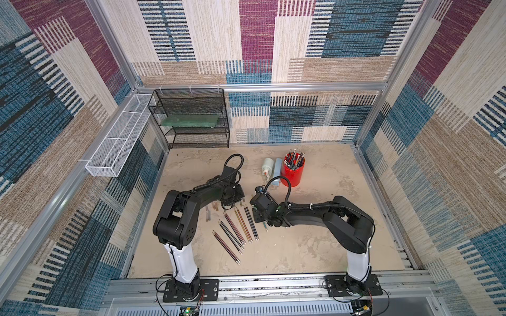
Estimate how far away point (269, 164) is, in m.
1.038
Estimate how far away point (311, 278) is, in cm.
78.6
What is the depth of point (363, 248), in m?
0.489
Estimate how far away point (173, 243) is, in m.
0.511
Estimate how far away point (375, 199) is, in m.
1.001
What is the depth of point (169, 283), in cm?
76.2
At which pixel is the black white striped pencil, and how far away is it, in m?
(222, 227), 0.903 m
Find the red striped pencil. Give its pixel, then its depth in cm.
(219, 237), 87.2 cm
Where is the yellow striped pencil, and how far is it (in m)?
(235, 211), 0.953 m
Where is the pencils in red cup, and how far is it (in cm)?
(293, 160), 97.2 cm
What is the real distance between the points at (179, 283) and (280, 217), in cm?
38.8
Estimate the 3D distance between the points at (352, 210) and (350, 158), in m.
0.761
